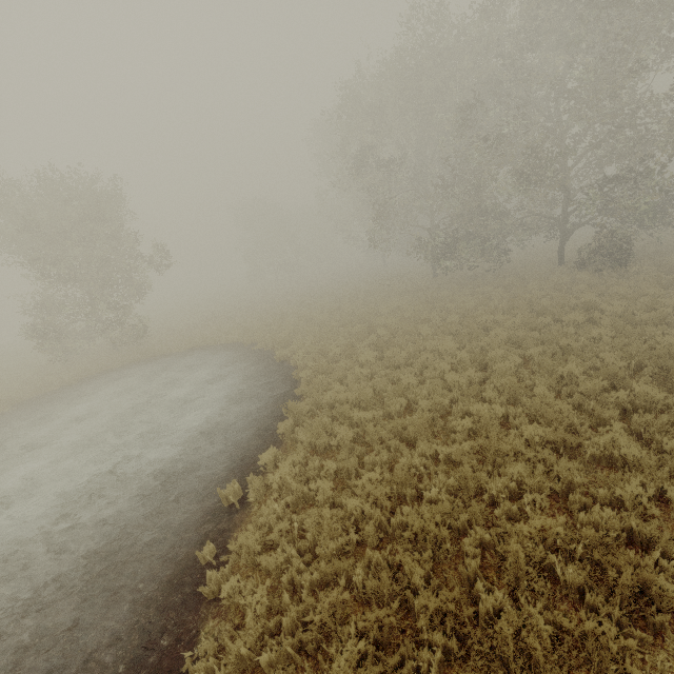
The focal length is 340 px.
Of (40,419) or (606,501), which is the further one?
(40,419)

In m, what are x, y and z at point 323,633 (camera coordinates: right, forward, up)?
(-0.17, 4.33, -3.81)

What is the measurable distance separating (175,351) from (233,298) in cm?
1957

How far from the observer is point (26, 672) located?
4.62 meters

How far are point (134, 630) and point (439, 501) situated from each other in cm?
487

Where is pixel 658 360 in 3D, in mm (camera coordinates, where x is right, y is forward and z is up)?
(8391, 8789, -618)

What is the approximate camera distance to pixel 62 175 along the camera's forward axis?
61.5 ft

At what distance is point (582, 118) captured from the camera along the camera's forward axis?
16.2 m

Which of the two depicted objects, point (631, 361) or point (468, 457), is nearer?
point (468, 457)

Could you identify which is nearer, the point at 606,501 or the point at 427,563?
the point at 427,563

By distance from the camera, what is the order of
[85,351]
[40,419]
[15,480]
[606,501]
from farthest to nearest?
[85,351]
[40,419]
[15,480]
[606,501]

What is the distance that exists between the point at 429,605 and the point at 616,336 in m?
10.5

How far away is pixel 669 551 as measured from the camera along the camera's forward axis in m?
4.30

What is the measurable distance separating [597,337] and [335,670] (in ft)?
37.2

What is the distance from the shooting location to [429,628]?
12.5 feet

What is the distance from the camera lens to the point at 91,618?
5.18m

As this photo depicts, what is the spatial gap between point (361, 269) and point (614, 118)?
31.0 metres

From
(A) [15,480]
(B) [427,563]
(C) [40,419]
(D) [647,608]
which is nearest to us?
(D) [647,608]

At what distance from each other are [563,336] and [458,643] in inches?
382

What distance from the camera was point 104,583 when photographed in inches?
226

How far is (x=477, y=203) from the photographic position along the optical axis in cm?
2219

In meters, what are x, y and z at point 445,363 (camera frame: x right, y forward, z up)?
(3.32, 10.27, -0.82)

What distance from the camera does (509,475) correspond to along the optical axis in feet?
18.8
